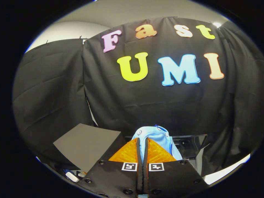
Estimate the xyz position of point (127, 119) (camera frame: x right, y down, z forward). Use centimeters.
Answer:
(-5.2, 26.2, 98.8)

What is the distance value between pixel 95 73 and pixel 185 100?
97.9 cm

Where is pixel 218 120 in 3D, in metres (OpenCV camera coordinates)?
(0.904, 0.256, 0.592)

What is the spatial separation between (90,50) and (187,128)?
153.6 cm

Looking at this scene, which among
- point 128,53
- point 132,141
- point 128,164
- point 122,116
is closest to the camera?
point 128,164

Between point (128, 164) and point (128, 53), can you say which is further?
point (128, 53)

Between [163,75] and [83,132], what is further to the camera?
[163,75]

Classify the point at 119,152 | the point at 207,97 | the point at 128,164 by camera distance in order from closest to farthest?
the point at 128,164
the point at 119,152
the point at 207,97

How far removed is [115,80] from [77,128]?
0.633m

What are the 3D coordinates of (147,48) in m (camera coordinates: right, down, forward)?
(0.121, -0.549, 0.718)

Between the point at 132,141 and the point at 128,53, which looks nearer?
the point at 132,141

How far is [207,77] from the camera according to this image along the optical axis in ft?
1.806

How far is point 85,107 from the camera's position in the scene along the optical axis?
3.226 feet

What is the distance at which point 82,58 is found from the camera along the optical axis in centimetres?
92.2

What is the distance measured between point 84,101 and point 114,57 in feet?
2.164

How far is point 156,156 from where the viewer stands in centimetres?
7.8

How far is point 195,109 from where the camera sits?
674mm

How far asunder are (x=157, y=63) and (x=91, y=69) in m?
0.723

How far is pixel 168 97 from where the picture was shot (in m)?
0.760

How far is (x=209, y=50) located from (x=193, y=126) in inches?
35.46

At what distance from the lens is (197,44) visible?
49.5cm

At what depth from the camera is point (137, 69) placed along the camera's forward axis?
0.815m

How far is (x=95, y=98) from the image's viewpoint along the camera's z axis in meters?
0.994
